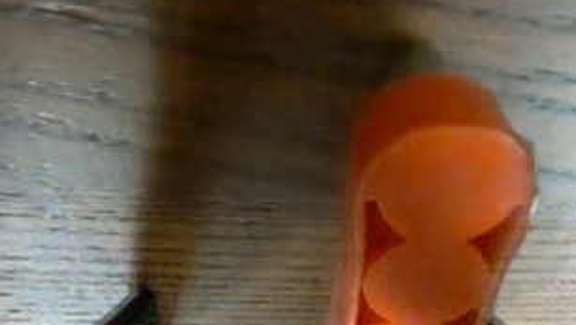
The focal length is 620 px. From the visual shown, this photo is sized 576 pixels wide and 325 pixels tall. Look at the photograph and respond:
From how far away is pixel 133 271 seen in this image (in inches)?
3.68

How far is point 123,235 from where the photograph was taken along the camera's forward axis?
89 mm

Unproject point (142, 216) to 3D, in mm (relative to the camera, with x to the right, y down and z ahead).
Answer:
(-20, 7, 86)

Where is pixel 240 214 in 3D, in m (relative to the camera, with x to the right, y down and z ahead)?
(-0.006, 0.007, 0.086)

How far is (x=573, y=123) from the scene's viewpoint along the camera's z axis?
0.077 meters

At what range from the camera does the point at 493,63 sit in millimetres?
71

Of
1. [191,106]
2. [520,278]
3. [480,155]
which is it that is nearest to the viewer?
[480,155]

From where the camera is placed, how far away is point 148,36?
2.71 inches

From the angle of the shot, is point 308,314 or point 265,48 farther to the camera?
point 308,314

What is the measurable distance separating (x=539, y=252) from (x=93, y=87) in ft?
0.220

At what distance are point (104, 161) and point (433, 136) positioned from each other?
0.045 metres

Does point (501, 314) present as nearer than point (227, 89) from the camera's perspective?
No

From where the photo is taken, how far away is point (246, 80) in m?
0.073

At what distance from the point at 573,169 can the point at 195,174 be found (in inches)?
1.98

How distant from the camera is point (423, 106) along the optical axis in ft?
0.187

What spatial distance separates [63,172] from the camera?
0.081m

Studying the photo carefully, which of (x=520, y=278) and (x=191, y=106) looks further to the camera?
(x=520, y=278)

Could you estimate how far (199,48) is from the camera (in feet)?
0.229

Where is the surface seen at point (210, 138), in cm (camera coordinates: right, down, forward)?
(-1.0, -0.3, 7.8)

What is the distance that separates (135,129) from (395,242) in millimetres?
36

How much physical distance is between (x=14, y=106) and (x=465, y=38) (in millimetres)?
55

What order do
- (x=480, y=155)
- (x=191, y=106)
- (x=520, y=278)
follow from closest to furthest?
(x=480, y=155), (x=191, y=106), (x=520, y=278)
